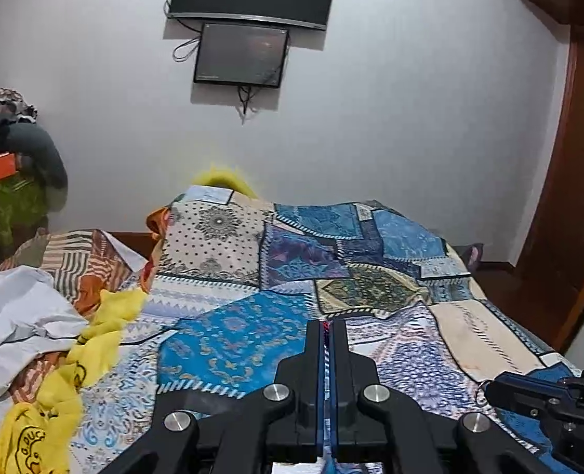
Question: What depth would a depth sensor at the camera report for the spot at pixel (376,91) (feet)? Use a full sentence.
Answer: The range from the camera to the spot at pixel (376,91) is 4.8 feet.

Question: Depth ordering question: the spot at pixel (113,201) in front of the spot at pixel (154,27) relative to the camera?
Answer: no

Question: Work out which of the spot at pixel (168,355) and the spot at pixel (396,1) is closer to the camera. Use a full sentence.
Answer: Depth-wise, of the spot at pixel (168,355) and the spot at pixel (396,1), the nearer is the spot at pixel (168,355).

Question: how far is the spot at pixel (214,58) from the spot at pixel (113,201) in real life
Answer in feet. Use a full sentence.
Answer: The straight-line distance between the spot at pixel (113,201) and the spot at pixel (214,58) is 2.9 feet.

Question: What is the depth value of the spot at pixel (214,58) (feet)? Use a full sentence.
Answer: The spot at pixel (214,58) is at a depth of 4.0 feet.

Question: Tell me the distance from the viewpoint to the spot at pixel (100,232). Answer in feet. Use a full sentence.
Answer: The distance between the lens and the spot at pixel (100,232) is 3.1 feet.

